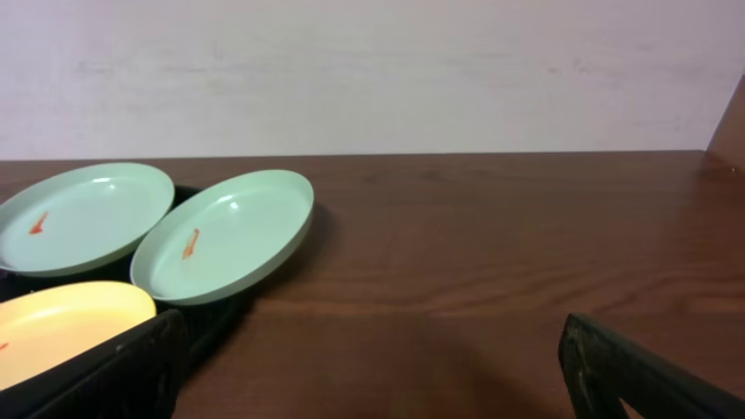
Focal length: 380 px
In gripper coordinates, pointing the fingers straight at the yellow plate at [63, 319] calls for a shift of 254 mm left and 141 mm down.
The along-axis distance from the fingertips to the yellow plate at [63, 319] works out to 169 mm.
